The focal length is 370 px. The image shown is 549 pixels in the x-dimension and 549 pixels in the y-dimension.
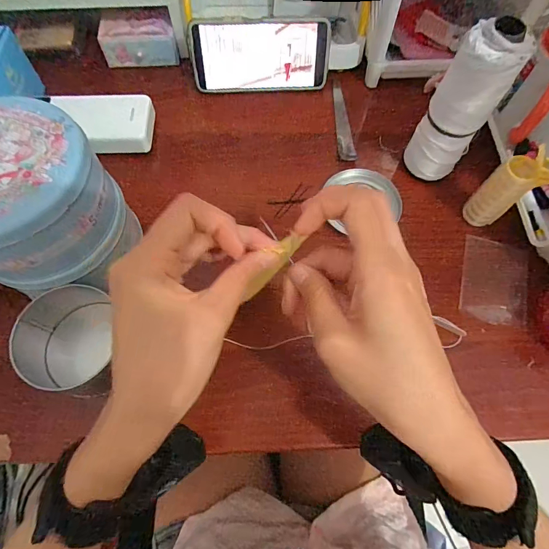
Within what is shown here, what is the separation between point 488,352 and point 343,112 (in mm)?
333

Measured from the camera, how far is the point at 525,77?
420mm

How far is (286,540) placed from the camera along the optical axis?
42.9cm

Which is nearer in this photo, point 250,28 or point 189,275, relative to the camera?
point 189,275

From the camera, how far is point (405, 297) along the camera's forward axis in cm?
17.9

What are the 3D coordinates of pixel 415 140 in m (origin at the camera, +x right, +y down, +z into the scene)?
(0.156, -0.149, 0.409)

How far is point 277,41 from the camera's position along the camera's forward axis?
1.454 ft

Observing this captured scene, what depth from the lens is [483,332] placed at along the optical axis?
37.0 cm

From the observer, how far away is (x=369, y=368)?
0.583 ft

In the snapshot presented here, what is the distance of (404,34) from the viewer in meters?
0.487

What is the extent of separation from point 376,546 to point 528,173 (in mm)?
434

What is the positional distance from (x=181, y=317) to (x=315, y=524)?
395 millimetres

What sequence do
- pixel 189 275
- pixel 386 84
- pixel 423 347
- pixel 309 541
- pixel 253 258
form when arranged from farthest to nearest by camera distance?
1. pixel 386 84
2. pixel 309 541
3. pixel 189 275
4. pixel 253 258
5. pixel 423 347

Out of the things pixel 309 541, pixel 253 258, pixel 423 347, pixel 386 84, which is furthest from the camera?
pixel 386 84

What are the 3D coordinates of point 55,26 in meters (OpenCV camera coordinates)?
(-0.276, -0.313, 0.466)

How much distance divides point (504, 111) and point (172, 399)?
50.0 centimetres

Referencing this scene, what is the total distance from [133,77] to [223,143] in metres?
0.162

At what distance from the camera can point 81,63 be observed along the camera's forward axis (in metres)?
0.490

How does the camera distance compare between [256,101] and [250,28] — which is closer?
[250,28]

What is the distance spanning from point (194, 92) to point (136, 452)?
438mm

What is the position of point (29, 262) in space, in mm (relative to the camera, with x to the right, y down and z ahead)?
(-187, -9, 282)

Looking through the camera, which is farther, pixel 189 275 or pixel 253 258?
pixel 189 275

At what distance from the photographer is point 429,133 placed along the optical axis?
384 mm
